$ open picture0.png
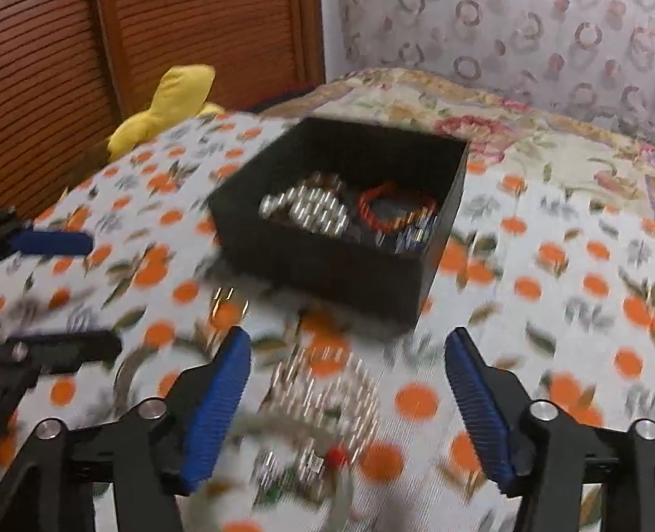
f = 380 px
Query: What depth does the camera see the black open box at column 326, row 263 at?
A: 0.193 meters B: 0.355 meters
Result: A
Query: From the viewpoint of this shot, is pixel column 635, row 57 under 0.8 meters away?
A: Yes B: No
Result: B
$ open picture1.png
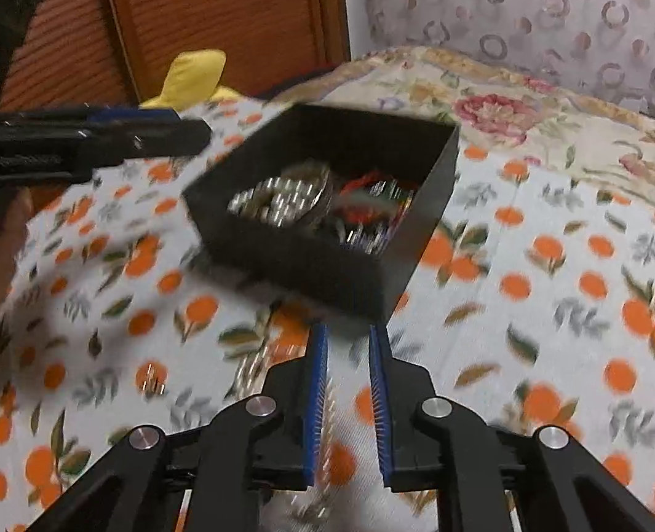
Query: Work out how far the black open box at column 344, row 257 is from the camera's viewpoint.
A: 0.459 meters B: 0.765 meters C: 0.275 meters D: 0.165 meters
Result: D
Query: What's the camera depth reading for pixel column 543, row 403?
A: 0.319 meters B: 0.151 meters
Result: B
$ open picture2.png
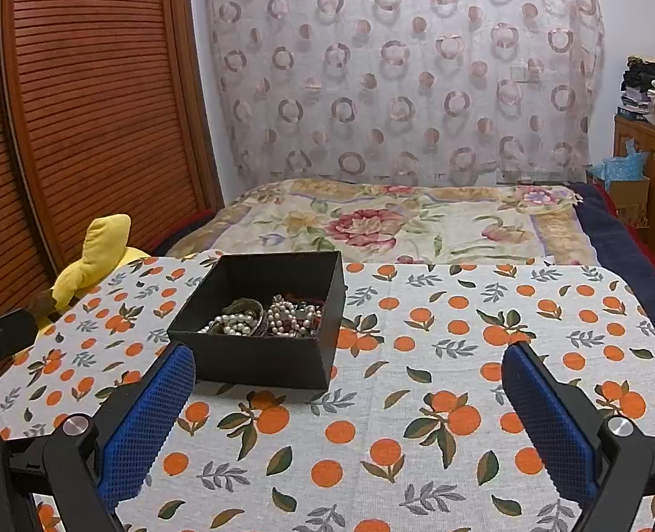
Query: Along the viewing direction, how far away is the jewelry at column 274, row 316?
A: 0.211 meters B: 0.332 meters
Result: B
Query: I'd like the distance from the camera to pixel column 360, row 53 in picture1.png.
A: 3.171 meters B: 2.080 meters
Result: B
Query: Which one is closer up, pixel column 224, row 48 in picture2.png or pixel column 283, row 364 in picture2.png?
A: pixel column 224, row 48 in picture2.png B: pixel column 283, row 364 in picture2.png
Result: B
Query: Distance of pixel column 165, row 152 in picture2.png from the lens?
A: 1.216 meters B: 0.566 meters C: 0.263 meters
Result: A
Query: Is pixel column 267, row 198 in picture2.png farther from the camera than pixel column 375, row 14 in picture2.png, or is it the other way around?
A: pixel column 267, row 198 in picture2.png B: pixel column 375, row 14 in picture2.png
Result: B
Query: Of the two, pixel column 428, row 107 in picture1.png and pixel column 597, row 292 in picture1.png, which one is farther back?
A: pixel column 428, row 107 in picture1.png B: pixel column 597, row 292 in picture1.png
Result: A
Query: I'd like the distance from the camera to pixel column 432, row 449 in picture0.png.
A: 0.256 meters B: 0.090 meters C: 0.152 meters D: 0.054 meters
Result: C
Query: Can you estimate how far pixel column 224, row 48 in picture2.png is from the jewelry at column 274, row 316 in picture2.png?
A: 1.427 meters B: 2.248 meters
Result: B
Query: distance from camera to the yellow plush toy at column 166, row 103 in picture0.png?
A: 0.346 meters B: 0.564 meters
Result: B
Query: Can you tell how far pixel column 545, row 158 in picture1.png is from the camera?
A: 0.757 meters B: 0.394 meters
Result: A
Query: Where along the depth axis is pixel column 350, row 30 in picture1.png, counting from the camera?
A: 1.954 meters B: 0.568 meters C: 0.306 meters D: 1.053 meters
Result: A
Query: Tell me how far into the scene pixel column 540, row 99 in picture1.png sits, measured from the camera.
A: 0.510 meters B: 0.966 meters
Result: B
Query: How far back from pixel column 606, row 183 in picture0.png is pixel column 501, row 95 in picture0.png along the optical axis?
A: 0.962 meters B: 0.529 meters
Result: A
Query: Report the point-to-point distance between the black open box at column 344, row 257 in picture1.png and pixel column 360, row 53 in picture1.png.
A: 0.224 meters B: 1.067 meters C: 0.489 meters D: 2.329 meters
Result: D
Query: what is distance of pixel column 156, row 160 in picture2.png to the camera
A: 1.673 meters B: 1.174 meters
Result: B
